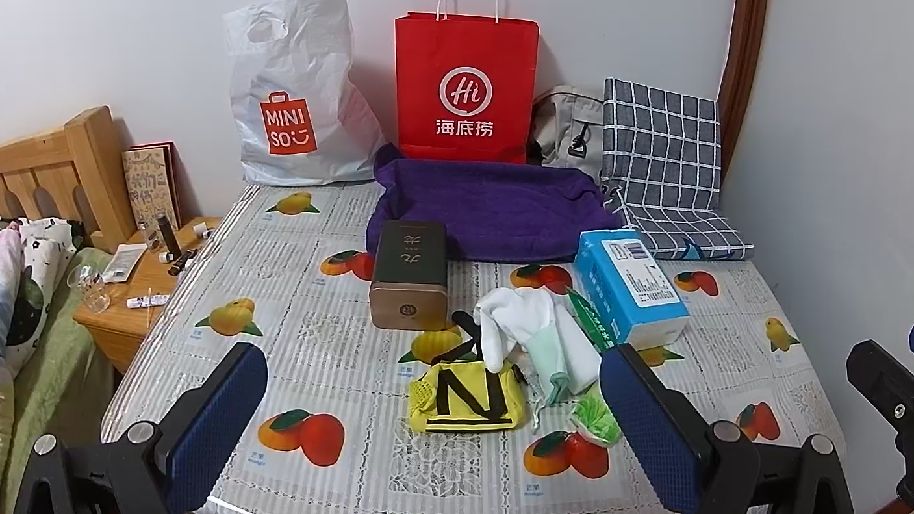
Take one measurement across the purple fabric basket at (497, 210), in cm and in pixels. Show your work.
True span ~ 34.2 cm
Opposite edges: (380, 198), (620, 227)
Apparent span = sqrt((620 - 380)**2 + (227 - 198)**2) = 242 px
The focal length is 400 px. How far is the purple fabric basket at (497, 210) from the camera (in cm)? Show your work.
Depth = focal length * true span / apparent span = 400 * 34.2 / 242 = 56.5 cm
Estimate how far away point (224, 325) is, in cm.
41.3
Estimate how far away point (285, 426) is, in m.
0.324
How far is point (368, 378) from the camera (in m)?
0.376
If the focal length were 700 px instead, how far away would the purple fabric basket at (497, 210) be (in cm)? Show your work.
Depth = focal length * true span / apparent span = 700 * 34.2 / 242 = 98.9 cm
